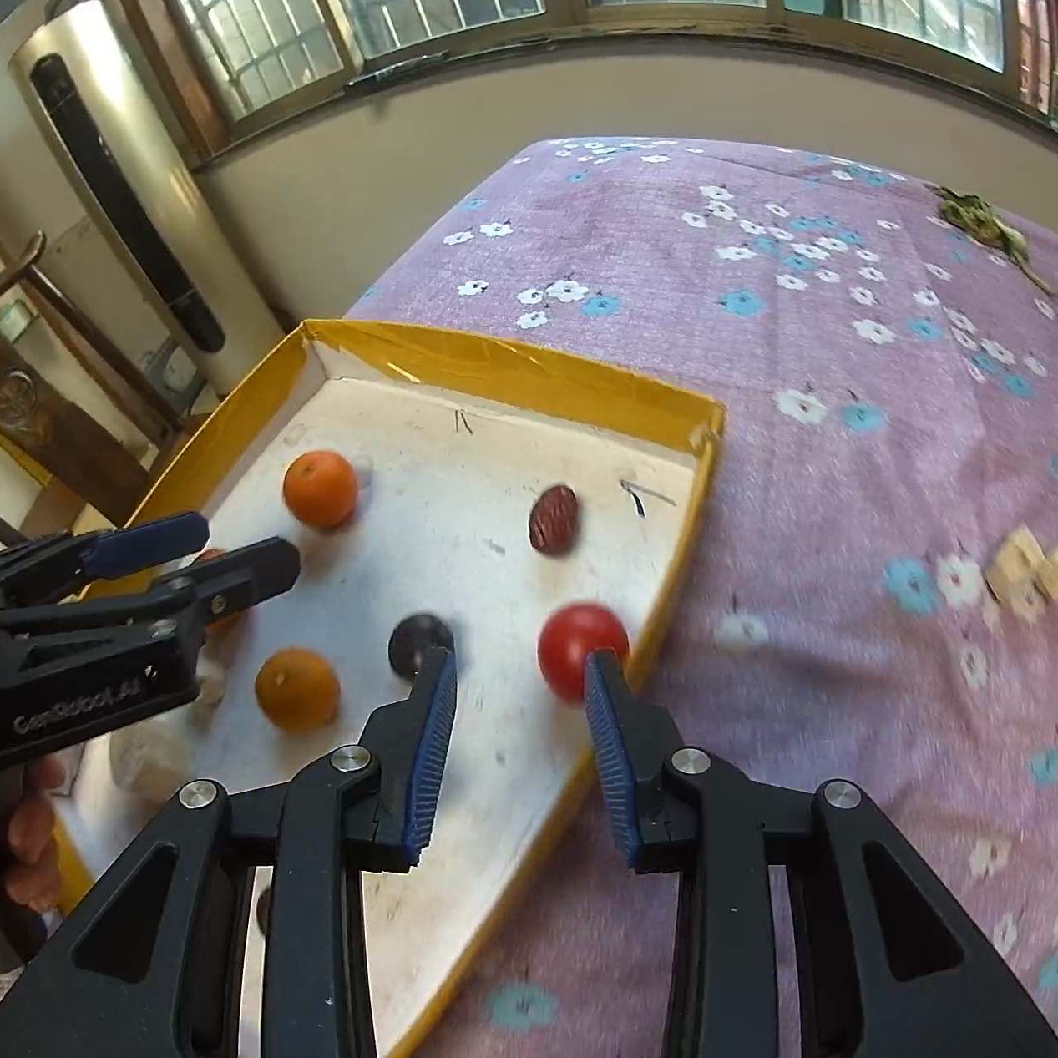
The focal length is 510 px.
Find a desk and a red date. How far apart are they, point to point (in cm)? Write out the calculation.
Desk: pixel (894, 391), depth ≈ 20.2 cm
Red date: pixel (554, 520), depth ≈ 18.9 cm
Gap in the image plane ≈ 19.1 cm
Depth gap = 20.2 - 18.9 = 1.3 cm
Total distance = sqrt(gap in the image plane^2 + depth gap^2) = sqrt(19.1^2 + 1.3^2) = 19.1 cm
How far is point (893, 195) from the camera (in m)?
0.31
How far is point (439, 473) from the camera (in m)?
0.23
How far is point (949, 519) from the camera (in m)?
0.16
